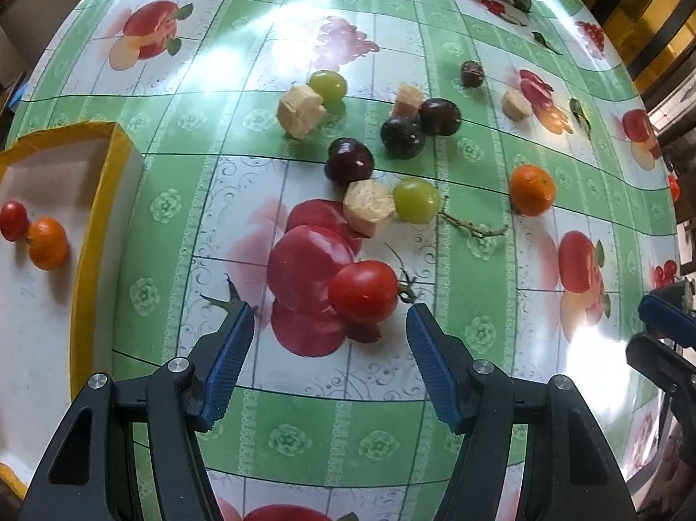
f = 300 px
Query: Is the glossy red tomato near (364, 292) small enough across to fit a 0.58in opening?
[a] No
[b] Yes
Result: a
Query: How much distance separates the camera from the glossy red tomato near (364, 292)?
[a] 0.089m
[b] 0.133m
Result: b
